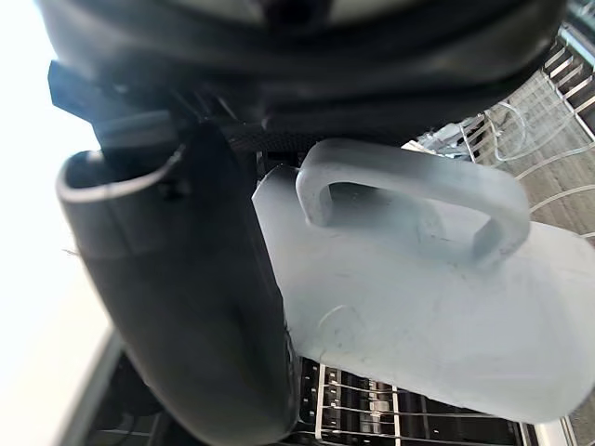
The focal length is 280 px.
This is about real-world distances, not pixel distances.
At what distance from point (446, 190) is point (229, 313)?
5.9 cm

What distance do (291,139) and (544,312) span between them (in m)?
0.09

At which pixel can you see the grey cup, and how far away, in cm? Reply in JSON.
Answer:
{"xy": [418, 316], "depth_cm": 8.3}

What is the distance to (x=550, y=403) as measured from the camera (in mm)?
80

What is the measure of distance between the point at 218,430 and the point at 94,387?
0.20 meters

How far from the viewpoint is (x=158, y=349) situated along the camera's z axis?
0.06 meters

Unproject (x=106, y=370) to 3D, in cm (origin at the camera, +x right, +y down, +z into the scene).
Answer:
(-14.8, 11.0, 21.5)

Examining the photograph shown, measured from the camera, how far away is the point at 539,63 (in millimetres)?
54

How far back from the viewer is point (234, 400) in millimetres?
70

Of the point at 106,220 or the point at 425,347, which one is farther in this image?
the point at 425,347

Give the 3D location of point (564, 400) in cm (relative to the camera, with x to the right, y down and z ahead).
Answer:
(7.7, 5.1, 7.9)

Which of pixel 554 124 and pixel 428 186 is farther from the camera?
pixel 554 124

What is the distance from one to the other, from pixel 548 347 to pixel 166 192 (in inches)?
4.34

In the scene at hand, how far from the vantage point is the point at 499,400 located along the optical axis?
80mm

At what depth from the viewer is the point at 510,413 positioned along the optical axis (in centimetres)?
8.2

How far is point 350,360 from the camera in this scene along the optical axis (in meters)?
0.08

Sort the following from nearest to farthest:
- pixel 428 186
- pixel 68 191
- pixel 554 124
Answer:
pixel 68 191 < pixel 428 186 < pixel 554 124

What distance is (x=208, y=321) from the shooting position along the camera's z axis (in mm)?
60
